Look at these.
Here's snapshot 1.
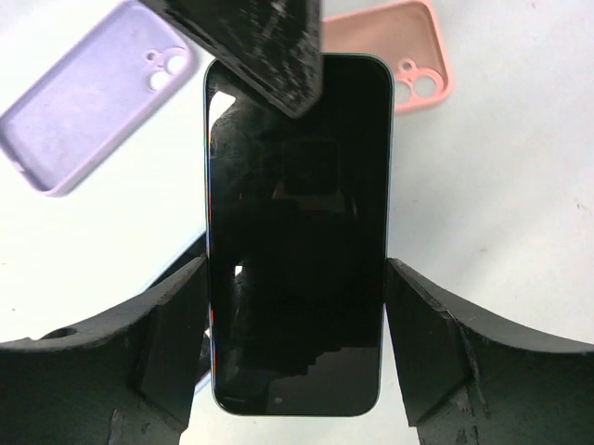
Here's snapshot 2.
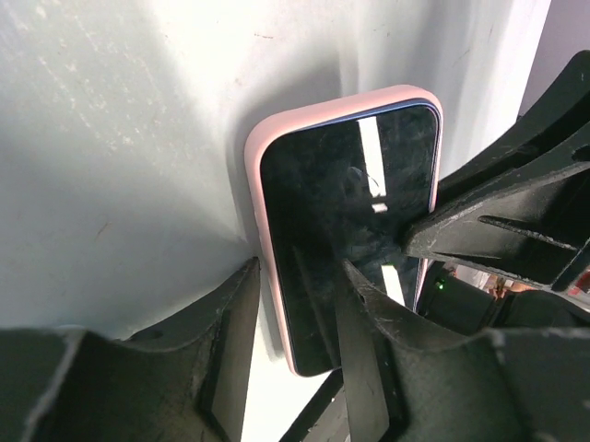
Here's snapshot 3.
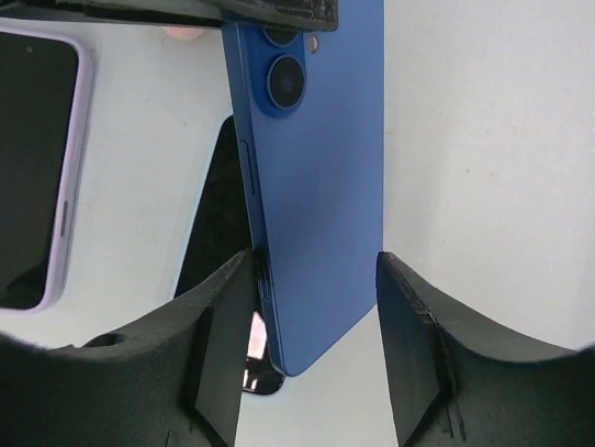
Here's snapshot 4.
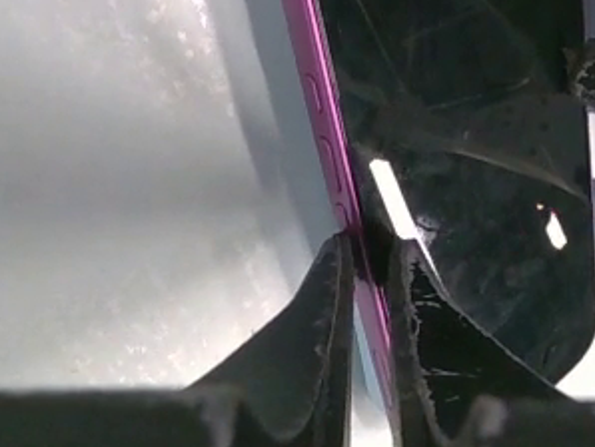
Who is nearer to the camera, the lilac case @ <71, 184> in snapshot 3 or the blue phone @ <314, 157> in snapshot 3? The blue phone.
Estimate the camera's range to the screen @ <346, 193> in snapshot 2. Roughly 0.14 m.
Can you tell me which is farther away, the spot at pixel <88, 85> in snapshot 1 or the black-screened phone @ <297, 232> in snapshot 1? The spot at pixel <88, 85> in snapshot 1.
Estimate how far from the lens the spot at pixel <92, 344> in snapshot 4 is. Roughly 0.15 m.
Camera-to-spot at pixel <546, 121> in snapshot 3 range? Roughly 0.24 m.
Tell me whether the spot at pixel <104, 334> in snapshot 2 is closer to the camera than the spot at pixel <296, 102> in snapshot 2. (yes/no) Yes.
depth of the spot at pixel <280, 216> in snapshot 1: Roughly 0.14 m.
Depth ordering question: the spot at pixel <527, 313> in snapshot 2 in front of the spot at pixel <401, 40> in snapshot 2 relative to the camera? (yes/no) No.
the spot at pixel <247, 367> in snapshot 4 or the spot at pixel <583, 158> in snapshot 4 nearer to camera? The spot at pixel <247, 367> in snapshot 4.
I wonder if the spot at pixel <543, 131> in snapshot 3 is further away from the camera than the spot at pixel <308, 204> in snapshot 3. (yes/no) Yes.
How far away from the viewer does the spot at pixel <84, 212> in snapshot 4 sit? Roughly 0.14 m.
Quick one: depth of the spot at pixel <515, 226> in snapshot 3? Roughly 0.24 m.
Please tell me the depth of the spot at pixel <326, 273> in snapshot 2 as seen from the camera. Roughly 0.16 m.
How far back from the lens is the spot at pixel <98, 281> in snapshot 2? Roughly 0.10 m.
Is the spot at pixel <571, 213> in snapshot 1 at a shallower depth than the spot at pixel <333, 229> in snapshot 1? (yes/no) No.
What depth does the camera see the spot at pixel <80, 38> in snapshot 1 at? Roughly 0.27 m.
